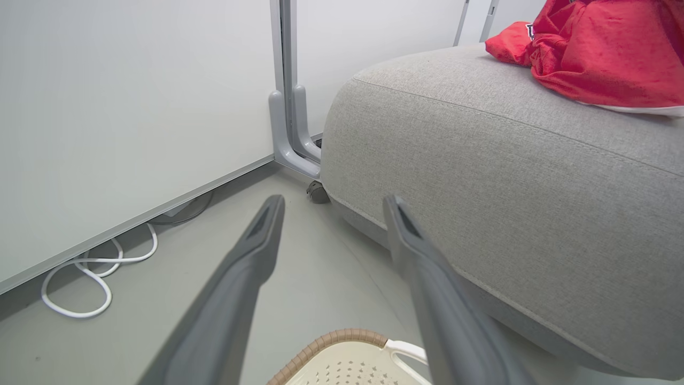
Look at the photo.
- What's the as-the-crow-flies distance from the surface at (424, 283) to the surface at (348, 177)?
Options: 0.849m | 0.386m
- 0.386m
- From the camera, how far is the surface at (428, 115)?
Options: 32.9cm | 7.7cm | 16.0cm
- 32.9cm
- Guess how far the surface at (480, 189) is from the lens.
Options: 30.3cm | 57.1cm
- 30.3cm
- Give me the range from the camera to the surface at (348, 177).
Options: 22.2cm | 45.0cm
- 45.0cm
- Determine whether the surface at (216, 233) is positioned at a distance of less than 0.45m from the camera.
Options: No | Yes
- No
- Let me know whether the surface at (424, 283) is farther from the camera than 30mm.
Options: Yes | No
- Yes
